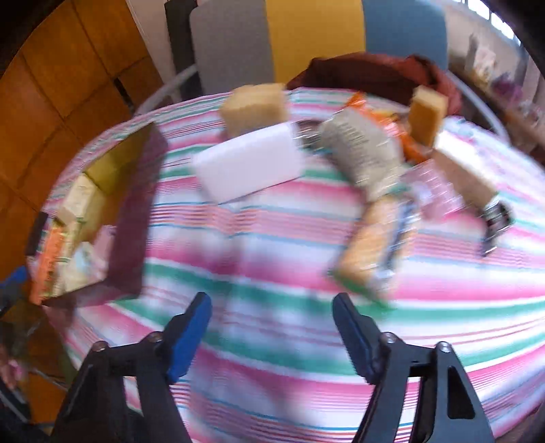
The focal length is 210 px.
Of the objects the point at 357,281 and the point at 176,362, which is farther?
the point at 357,281

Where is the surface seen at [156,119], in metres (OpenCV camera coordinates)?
(-0.280, -0.292, 0.396)

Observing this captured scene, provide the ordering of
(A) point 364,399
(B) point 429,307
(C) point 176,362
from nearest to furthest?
1. (C) point 176,362
2. (A) point 364,399
3. (B) point 429,307

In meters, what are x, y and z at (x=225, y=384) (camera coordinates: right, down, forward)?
(-0.036, 0.117, 0.136)

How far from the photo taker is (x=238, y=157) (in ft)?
0.58

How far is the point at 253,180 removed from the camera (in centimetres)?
20.3

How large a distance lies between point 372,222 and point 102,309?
0.31 metres

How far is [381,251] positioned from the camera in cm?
14.9

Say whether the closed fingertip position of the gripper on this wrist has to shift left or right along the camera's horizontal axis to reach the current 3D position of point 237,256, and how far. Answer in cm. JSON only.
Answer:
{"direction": "left", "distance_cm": 3.0}

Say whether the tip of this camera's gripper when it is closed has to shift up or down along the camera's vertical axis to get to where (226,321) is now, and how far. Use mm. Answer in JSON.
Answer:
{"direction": "down", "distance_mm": 31}

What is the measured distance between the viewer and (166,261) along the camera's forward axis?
196mm

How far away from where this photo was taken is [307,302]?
0.516 feet

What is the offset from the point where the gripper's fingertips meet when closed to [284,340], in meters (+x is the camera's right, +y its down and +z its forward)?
(0.009, 0.040, 0.017)

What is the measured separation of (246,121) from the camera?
0.23 metres

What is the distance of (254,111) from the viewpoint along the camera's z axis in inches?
8.80

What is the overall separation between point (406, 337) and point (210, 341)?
0.526 feet

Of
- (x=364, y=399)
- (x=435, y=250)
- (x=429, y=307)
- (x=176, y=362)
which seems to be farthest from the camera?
(x=435, y=250)

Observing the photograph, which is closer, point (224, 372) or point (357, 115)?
point (224, 372)

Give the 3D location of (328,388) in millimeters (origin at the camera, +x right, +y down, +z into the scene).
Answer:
(43, 112, 123)

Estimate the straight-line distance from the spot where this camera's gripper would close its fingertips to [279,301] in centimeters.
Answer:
3.5

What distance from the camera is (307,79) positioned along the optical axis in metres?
0.50

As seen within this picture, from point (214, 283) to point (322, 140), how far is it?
7.05 inches

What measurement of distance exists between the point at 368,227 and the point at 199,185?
19.1 centimetres

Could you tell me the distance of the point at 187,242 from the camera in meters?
0.20

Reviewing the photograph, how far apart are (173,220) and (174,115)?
313 mm

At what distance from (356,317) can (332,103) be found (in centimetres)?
33.3

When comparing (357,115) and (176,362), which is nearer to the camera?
(176,362)
